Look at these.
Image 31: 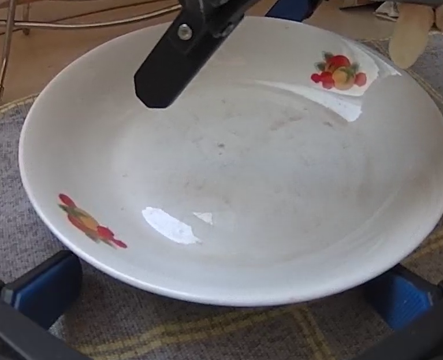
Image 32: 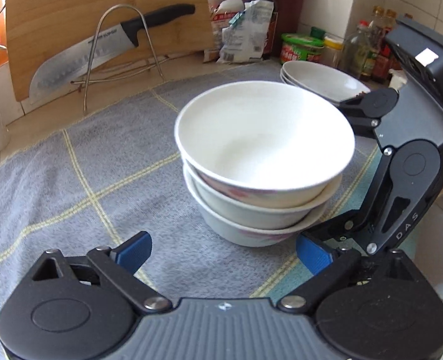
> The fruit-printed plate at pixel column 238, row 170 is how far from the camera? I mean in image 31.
Looks like 18.8 cm.
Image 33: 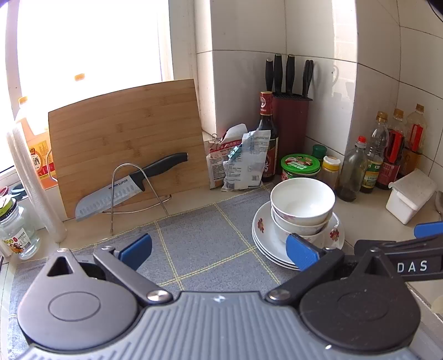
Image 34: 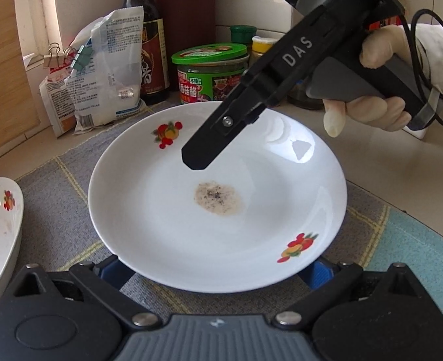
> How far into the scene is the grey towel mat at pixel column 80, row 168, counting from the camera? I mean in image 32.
It's about 21.9 cm away.
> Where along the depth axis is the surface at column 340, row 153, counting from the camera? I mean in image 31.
Approximately 19.5 cm.
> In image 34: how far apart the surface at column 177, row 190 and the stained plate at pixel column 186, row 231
roughly 3.9 cm
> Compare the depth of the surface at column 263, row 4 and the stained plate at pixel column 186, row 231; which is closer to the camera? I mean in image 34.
Going with the stained plate at pixel column 186, row 231.
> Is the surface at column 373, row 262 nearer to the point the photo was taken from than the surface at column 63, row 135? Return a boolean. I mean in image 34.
true
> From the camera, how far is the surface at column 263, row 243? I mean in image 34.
The surface at column 263, row 243 sits about 15.0 cm away.
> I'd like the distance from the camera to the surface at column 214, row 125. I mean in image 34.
Approximately 12.8 cm.
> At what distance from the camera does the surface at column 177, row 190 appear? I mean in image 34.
The camera is 18.6 cm from the surface at column 177, row 190.
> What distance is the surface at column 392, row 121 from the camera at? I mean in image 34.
That's 15.7 cm.
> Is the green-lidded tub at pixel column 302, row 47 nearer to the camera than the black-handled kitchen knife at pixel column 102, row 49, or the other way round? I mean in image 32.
The black-handled kitchen knife is nearer.
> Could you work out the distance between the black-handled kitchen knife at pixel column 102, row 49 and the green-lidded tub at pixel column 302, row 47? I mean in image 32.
Just about 40.8 cm.
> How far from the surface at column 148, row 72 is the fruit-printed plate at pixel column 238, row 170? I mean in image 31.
approx 5.9 cm
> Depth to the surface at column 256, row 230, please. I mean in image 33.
36.4 cm from the camera.
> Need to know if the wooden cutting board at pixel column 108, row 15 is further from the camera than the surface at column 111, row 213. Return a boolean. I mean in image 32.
true
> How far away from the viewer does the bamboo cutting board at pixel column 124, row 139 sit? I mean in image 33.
The bamboo cutting board at pixel column 124, row 139 sits about 40.0 cm away.
